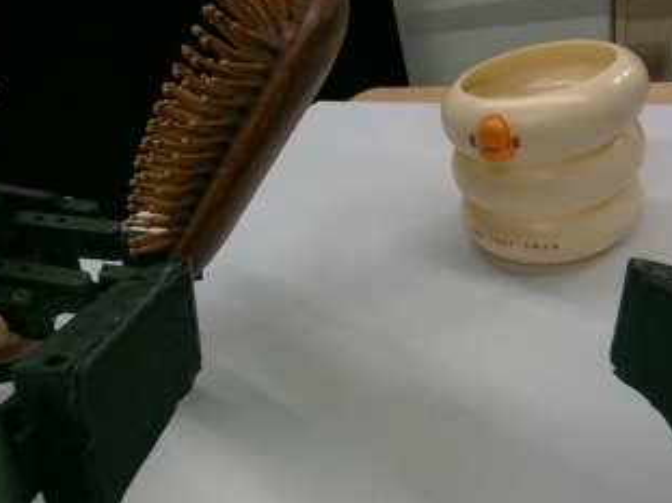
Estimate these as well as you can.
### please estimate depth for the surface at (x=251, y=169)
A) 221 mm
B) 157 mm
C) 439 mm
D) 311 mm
B)

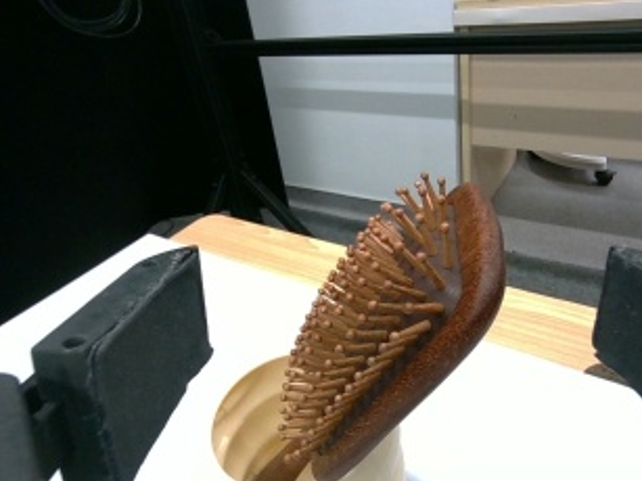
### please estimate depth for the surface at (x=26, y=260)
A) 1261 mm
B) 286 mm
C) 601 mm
A)

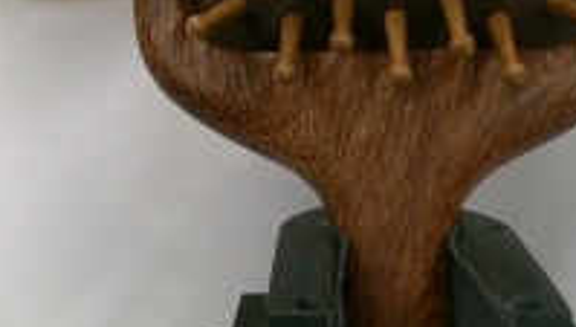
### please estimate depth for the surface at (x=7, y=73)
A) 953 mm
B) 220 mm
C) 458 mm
B)

